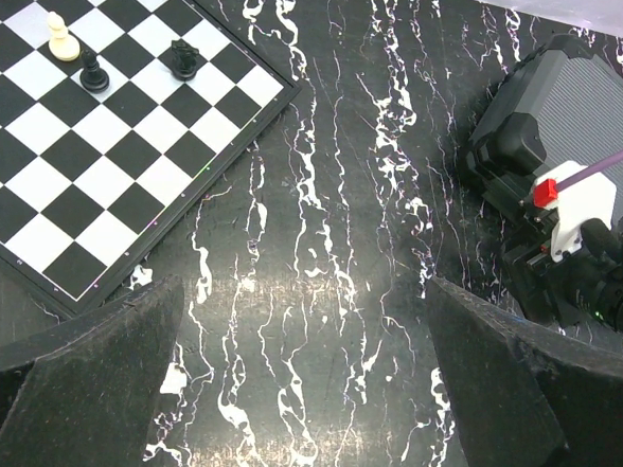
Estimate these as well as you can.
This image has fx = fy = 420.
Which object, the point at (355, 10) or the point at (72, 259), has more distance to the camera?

the point at (355, 10)

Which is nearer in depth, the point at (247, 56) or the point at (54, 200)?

the point at (54, 200)

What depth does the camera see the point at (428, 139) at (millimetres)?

509 millimetres

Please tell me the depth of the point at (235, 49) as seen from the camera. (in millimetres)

430 millimetres

